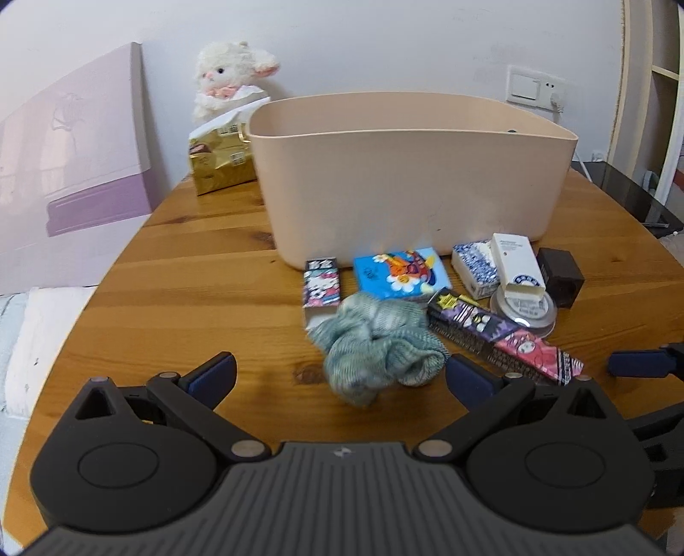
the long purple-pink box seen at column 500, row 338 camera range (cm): 17
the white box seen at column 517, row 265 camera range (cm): 20
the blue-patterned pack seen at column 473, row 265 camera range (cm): 23
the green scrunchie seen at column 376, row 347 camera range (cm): 15
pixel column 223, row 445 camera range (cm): 6
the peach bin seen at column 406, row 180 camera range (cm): 20
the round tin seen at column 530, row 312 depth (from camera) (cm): 19
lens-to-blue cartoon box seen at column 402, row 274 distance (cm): 22
